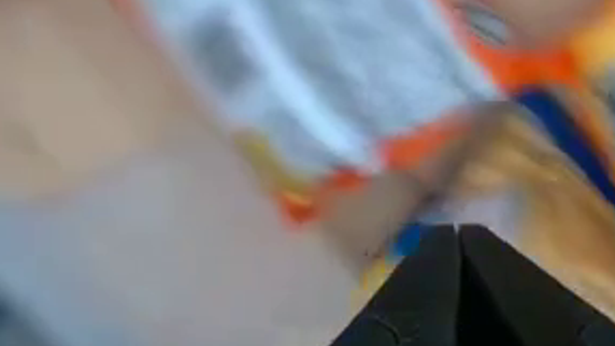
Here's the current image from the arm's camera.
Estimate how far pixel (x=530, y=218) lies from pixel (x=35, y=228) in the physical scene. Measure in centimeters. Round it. 23
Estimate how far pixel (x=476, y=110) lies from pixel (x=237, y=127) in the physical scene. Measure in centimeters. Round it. 9
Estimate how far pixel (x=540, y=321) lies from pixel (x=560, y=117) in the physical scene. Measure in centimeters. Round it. 17
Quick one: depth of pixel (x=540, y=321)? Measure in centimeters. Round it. 7
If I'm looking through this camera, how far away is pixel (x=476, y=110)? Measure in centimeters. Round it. 24
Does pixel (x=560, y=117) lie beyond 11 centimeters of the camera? Yes.
